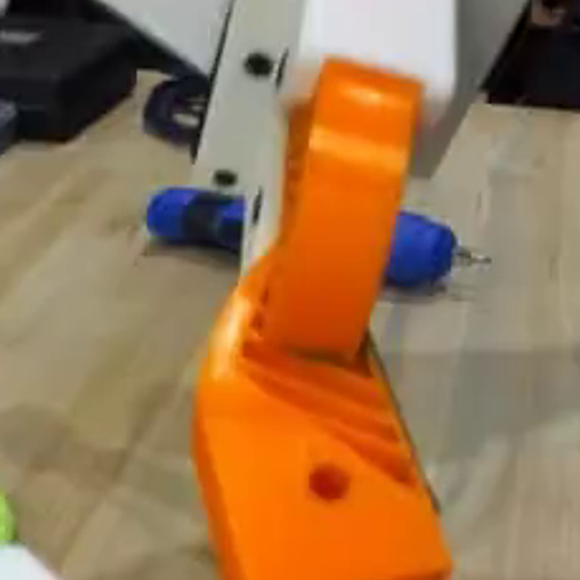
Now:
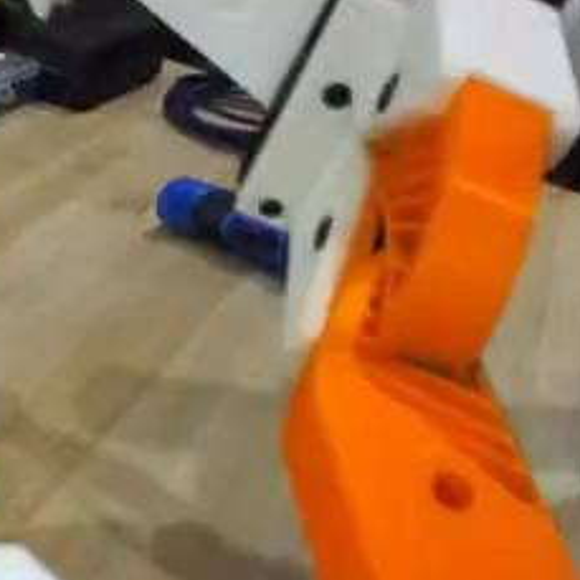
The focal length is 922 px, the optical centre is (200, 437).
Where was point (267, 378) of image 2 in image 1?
hidden
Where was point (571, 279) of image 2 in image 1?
out of view
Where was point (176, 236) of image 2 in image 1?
[171, 247]
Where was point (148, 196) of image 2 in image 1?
[138, 212]
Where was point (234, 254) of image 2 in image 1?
[232, 253]
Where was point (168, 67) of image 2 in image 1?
[142, 77]
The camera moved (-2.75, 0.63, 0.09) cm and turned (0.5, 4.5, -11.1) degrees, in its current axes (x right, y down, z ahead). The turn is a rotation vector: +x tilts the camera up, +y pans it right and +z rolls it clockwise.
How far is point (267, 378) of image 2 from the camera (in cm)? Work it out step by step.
Match in image 1: hidden, so can't triangulate
Estimated depth: about 51.9 cm
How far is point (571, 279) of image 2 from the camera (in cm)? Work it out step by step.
Match in image 1: out of view, so can't triangulate
Estimated depth: about 71.6 cm
